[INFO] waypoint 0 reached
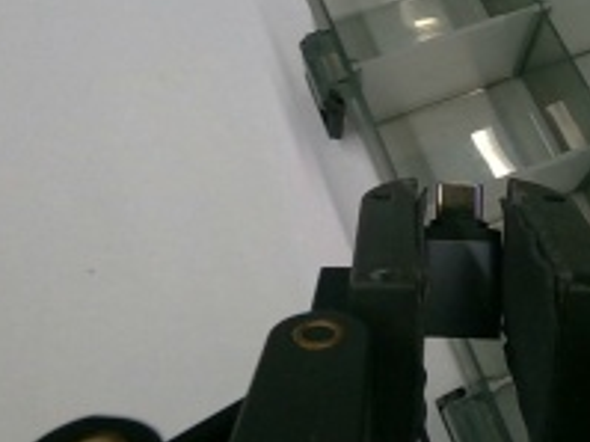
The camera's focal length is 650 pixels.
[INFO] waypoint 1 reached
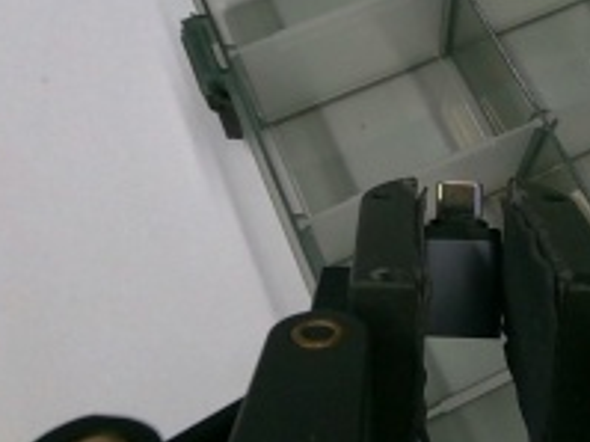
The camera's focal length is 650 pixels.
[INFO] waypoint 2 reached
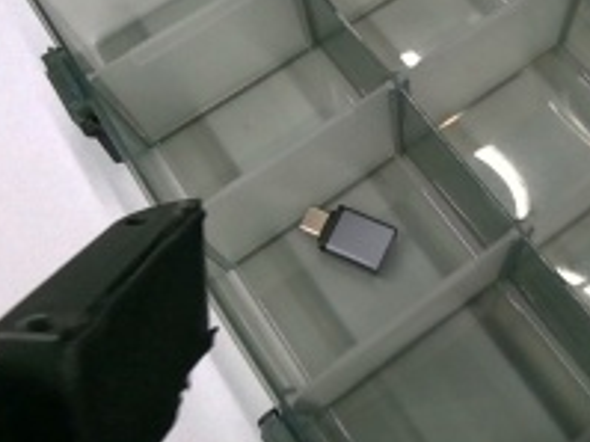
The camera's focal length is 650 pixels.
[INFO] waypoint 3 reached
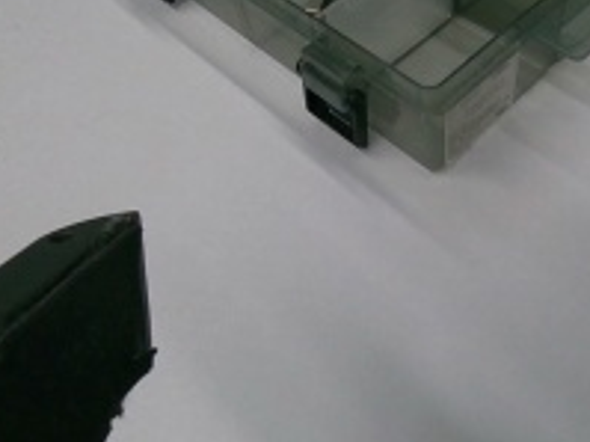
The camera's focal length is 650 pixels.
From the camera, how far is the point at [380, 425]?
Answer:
17.0 centimeters
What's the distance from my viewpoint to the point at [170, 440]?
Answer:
18.2 centimeters
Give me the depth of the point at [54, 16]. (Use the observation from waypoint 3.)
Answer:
29.5 centimeters
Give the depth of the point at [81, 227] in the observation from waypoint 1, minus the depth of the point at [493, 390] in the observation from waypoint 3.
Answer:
3.7 centimeters
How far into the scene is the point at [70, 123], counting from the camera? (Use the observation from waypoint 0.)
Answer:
24.3 centimeters
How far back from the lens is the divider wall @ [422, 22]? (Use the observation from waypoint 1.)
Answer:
17.6 centimeters
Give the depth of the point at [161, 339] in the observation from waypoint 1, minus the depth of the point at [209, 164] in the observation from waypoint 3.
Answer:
-4.1 centimeters
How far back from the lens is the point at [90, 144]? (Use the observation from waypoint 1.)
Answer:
21.1 centimeters
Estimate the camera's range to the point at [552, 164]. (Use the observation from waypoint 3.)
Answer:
20.0 centimeters
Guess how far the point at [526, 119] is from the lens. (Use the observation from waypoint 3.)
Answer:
21.1 centimeters
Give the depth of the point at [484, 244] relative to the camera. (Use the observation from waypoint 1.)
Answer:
8.6 centimeters
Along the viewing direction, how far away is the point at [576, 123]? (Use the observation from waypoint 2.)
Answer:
18.6 centimeters
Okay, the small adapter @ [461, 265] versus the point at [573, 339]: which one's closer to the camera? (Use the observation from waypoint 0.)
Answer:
the point at [573, 339]
